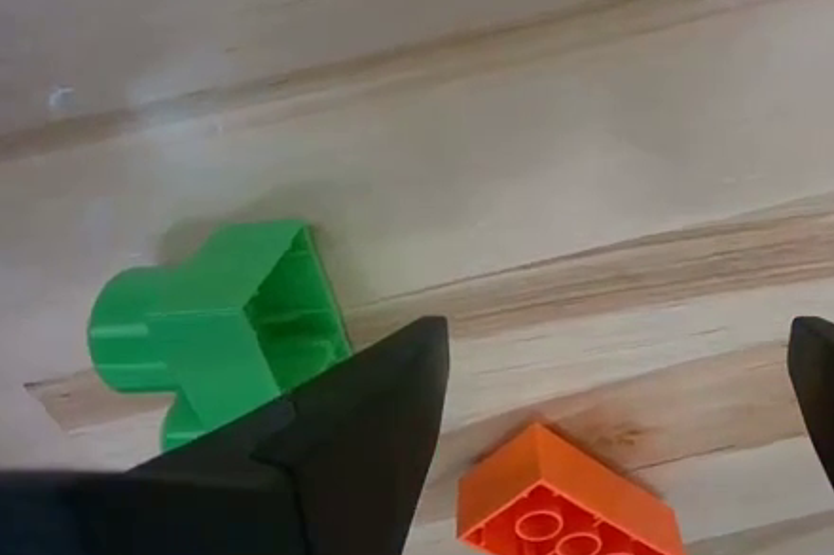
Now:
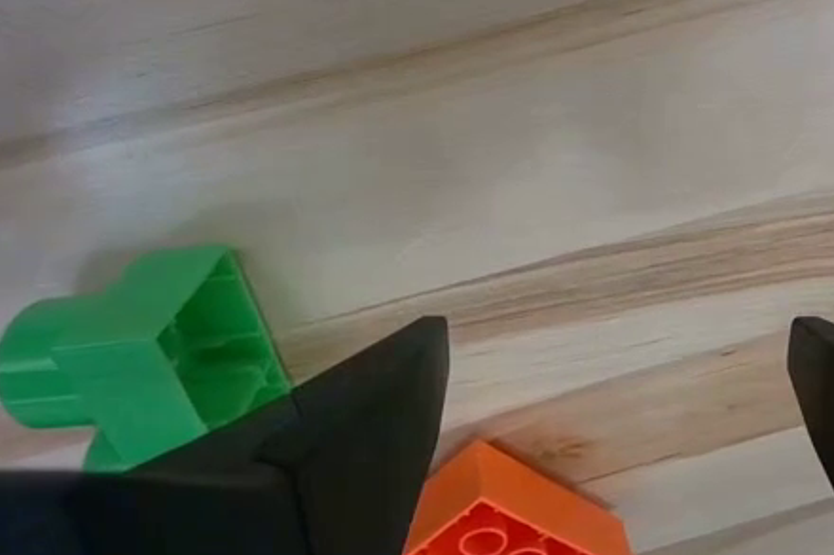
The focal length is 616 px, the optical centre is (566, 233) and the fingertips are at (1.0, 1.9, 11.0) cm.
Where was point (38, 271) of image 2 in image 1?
[128, 241]
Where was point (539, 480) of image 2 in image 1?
[594, 465]
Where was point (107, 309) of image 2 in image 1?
[191, 280]
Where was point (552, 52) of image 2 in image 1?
[630, 33]
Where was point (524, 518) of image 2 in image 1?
[580, 502]
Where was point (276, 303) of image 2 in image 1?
[345, 281]
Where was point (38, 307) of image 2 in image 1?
[126, 276]
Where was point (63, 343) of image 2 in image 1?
[149, 312]
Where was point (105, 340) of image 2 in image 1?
[192, 308]
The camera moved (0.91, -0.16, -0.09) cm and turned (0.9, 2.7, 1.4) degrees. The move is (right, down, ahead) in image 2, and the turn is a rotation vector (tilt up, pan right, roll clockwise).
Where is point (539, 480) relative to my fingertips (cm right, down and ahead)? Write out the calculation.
In image 1: (594, 465)
Lens distortion: small
Without the rotation = (594, 465) rotated by (-0.9, -2.7, -1.4) degrees = (571, 475)
Parallax in x = 571 - 539 = 32 px
Pixels from centre = 571 - 566 = 5 px
Depth = (focal length × move right - pixels from centre × move ahead) / parallax = (616 × 0.91 - 5 × (-0.09)) / 32 = (560.56 - (-0.45)) / 32 = 561.01 / 32 = 17.5 cm
Right of the camera = (x - centre x) × depth / focal length = (539 - 566) × 17.5 / 616 = -0.8 cm
Down from the camera = (y - centre y) × depth / focal length = (480 - 233) × 17.5 / 616 = 7.0 cm
Offset = (right, down, depth) - fingertips = (-0.8, 7.0, 17.5) - (1.0, 1.9, 11.0) = (-1.8, 5.1, 6.5) cm
Between the fingers? no
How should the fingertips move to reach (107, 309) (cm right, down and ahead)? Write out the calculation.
In image 1: (191, 280)
Lens distortion: small
Without the rotation = (191, 280) rotated by (-0.9, -2.7, -1.4) degrees = (151, 301)
Parallax in x = 151 - 107 = 44 px
Pixels from centre = 151 - 566 = -415 px
Depth = (focal length × move right - pixels from centre × move ahead) / parallax = (616 × 0.91 - (-415) × (-0.09)) / 44 = (560.56 - 37.35) / 44 = 523.21 / 44 = 11.9 cm
Right of the camera = (x - centre x) × depth / focal length = (107 - 566) × 11.9 / 616 = -8.9 cm
Down from the camera = (y - centre y) × depth / focal length = (309 - 233) × 11.9 / 616 = 1.5 cm
Offset = (right, down, depth) - fingertips = (-8.9, 1.5, 11.9) - (1.0, 1.9, 11.0) = (-9.9, -0.4, 0.9) cm
Between the fingers? no
